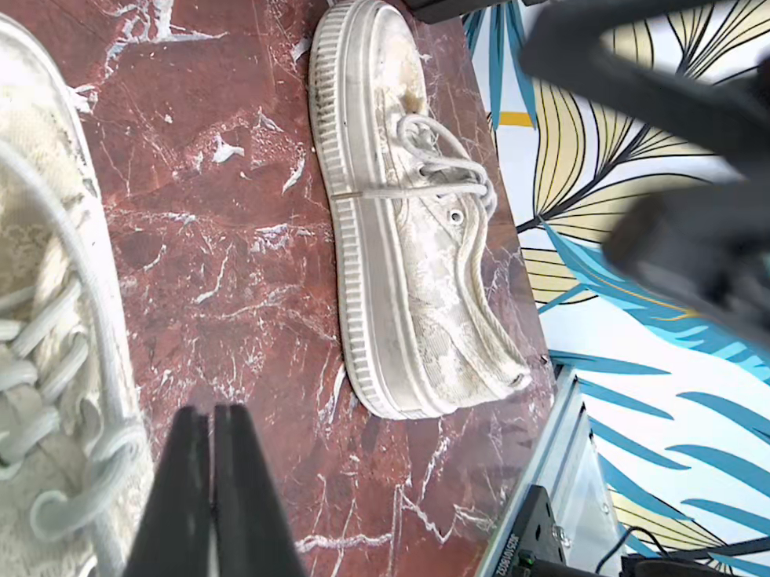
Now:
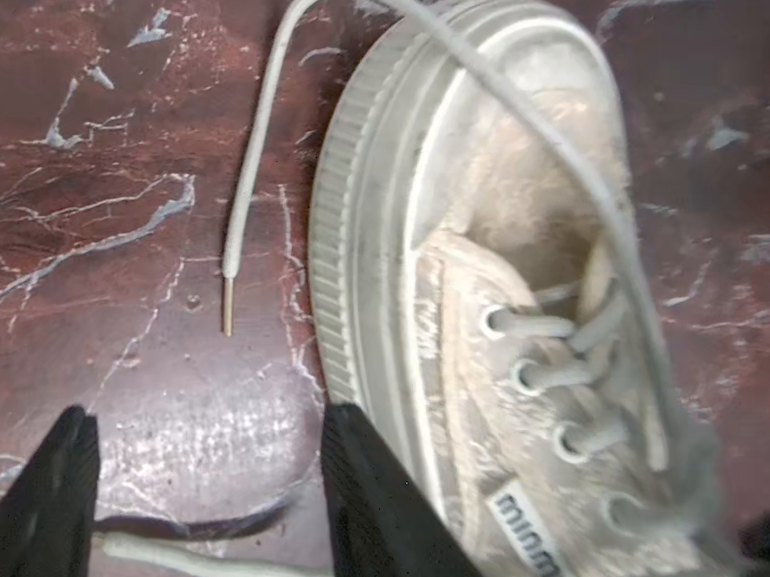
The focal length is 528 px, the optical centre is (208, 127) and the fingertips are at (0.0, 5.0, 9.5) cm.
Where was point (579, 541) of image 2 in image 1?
[11, 573]
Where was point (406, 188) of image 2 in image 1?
out of view
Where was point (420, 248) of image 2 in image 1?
out of view
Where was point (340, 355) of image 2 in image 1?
out of view
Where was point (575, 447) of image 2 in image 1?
[8, 458]
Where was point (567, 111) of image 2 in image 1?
[6, 105]
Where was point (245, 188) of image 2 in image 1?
out of view
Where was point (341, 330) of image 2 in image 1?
out of view
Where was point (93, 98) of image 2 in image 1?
out of view
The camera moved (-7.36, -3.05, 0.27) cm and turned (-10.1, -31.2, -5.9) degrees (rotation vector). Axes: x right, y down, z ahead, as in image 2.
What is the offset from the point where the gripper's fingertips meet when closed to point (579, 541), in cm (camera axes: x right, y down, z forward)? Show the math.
Same point in image 1: (11, 573)
Lens distortion: small
Without the rotation = (11, 573) rotated by (10.1, 31.2, 5.9) degrees = (280, 408)
Disparity in x = 280 - 579 = -299 px
Pixels from centre = 280 - 208 = 72 px
Depth = (focal length · move right - pixels from centre · move ahead) / disparity = (528 · (-7.36) - 72 · 0.27) / (-299) = (-3886.08 - 19.44) / (-299) = -3905.52 / (-299) = 13.1 cm
Right of the camera ≈ 9.2 cm
Down from the camera ≈ 9.6 cm
Offset = (right, down, depth) - fingertips = (9.2, 9.6, 13.1) - (0.0, 5.0, 9.5) = (9.2, 4.6, 3.6) cm
Between the fingers? no
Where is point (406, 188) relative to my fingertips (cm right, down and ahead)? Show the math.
Same point in image 1: out of view, so can't triangulate
Estimated depth ≈ 14.5 cm
Right of the camera = (x - centre x) · depth / focal length = (406 - 208) · 14.5 / 528 = 5.4 cm
Down from the camera = (y - centre y) · depth / focal length = (188 - 127) · 14.5 / 528 = 1.7 cm
Offset = (right, down, depth) - fingertips = (5.4, 1.7, 14.5) - (0.0, 5.0, 9.5) = (5.4, -3.3, 5.0) cm
Between the fingers? no
